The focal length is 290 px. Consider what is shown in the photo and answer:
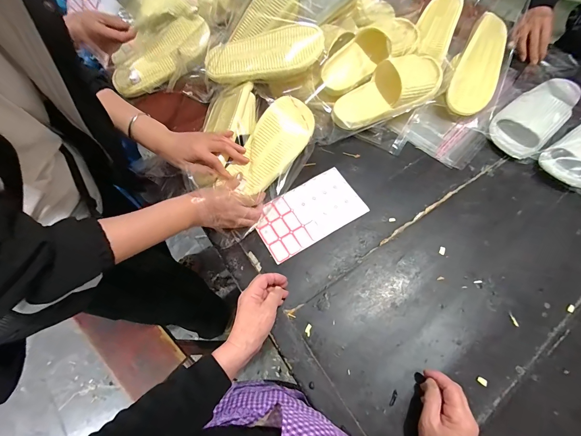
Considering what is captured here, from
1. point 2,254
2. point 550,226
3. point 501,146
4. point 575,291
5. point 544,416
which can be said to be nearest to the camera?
point 2,254

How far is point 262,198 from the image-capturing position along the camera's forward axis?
0.570 metres

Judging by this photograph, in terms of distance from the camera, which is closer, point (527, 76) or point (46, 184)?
point (46, 184)

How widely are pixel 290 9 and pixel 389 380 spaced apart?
747 mm

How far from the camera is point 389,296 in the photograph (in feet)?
1.631

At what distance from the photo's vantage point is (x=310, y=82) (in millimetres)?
656

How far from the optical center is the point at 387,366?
451 millimetres

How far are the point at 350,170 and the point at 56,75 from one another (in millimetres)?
512

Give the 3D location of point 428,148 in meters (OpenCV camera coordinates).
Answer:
(0.299, -0.149, 0.637)

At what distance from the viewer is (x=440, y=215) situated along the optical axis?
0.565 metres

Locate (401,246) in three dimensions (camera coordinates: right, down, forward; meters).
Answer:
(0.203, 0.053, 0.538)

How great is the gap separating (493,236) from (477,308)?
0.147m

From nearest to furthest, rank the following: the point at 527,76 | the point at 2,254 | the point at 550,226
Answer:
the point at 2,254
the point at 550,226
the point at 527,76

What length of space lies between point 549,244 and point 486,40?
0.463 meters

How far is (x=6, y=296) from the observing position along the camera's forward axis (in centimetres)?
31.4

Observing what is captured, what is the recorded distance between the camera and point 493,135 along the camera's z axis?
0.636 m

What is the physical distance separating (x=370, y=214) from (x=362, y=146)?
16.3 cm

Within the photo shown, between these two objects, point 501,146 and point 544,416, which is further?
point 501,146

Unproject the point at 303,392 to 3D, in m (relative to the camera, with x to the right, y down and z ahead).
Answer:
(0.020, 0.262, 0.442)

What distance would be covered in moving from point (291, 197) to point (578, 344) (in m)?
0.529

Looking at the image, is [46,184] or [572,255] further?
[572,255]

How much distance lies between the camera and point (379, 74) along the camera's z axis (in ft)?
2.097

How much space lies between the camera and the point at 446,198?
58.1 centimetres
